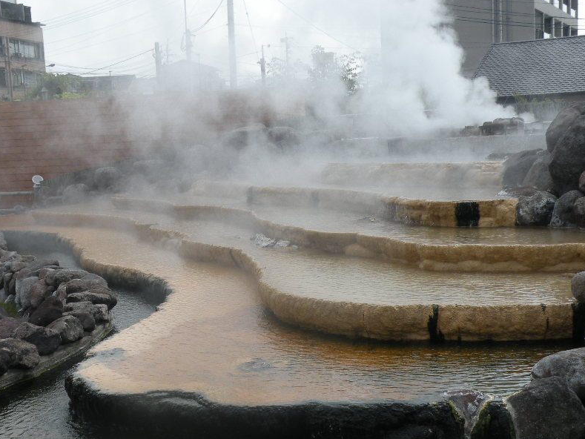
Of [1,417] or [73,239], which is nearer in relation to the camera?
[1,417]

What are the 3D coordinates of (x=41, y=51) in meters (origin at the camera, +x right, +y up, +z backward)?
(-14.85, 9.94, -42.32)

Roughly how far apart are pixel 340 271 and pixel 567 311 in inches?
71.6

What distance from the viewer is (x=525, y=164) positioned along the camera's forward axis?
25.4ft

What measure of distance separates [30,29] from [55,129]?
1185 inches

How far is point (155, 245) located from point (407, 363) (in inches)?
199

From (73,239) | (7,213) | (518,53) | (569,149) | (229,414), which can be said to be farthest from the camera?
(518,53)

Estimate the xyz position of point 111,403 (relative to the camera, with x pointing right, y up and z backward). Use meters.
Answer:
(-0.91, -0.92, -3.52)

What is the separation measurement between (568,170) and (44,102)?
11318mm

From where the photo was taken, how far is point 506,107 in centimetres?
1799

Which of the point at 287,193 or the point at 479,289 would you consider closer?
the point at 479,289

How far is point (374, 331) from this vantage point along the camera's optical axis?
417cm

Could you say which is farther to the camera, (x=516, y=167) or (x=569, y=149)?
(x=516, y=167)

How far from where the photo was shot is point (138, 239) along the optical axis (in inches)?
355

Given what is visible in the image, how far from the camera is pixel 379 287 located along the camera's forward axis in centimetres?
471

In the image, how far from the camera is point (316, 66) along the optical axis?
24965mm

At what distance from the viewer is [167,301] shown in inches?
211

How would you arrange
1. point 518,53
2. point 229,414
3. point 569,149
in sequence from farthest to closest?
point 518,53 → point 569,149 → point 229,414

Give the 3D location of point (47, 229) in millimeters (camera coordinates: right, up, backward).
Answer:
(-3772, -155, -10918)

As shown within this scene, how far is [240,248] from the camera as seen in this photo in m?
6.57

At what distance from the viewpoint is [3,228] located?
11.5 metres

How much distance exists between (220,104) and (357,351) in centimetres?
1057

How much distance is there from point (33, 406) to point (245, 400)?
1.62 meters
